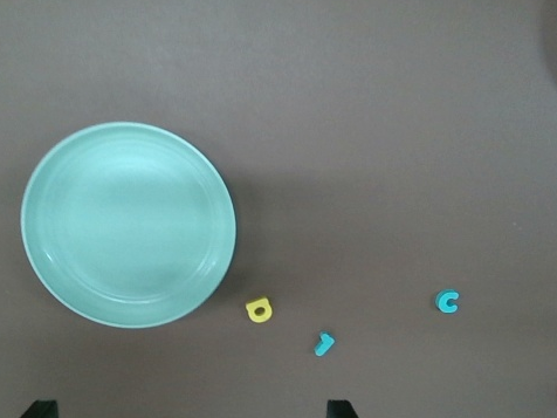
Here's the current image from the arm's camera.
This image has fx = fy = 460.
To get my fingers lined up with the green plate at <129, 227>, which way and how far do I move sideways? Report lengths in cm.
left 8.1 centimeters
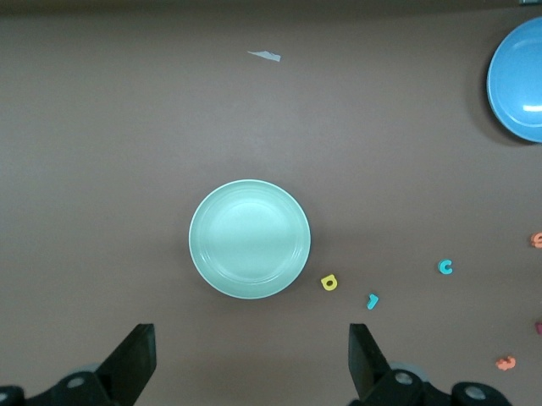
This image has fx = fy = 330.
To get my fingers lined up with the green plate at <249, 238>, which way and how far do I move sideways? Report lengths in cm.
left 3.1 centimeters
